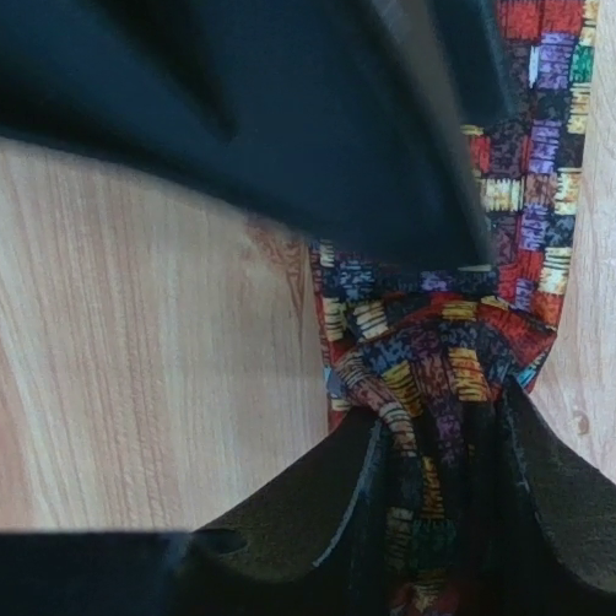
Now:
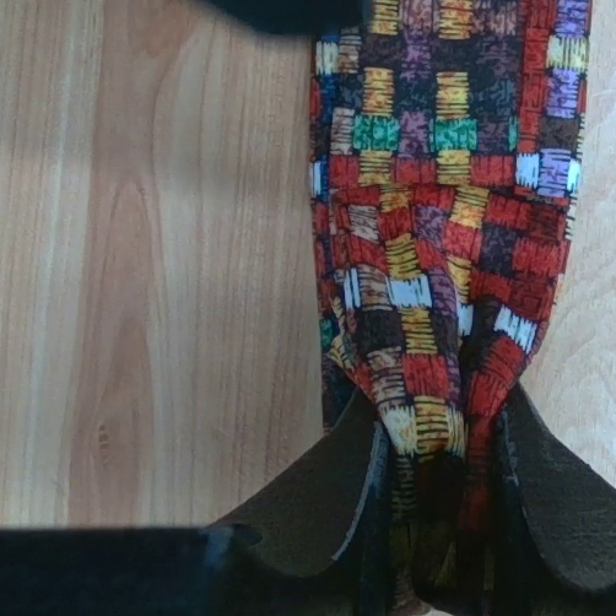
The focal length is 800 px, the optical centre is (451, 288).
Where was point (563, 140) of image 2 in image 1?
moved
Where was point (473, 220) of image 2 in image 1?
hidden
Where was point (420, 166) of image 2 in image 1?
hidden
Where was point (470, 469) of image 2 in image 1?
moved
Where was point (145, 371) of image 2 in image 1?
[1, 357]
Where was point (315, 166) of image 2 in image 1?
moved
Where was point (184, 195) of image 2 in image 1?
out of view
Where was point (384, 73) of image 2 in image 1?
hidden
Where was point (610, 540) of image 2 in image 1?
on the gripper
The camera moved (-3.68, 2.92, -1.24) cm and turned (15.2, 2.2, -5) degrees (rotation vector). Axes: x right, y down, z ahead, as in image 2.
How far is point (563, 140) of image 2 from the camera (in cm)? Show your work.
Same point in image 1: it moved, so can't triangulate
Estimated depth ≈ 14.7 cm
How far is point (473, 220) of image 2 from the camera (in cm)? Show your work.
Same point in image 1: hidden, so can't triangulate
Estimated depth ≈ 14.3 cm
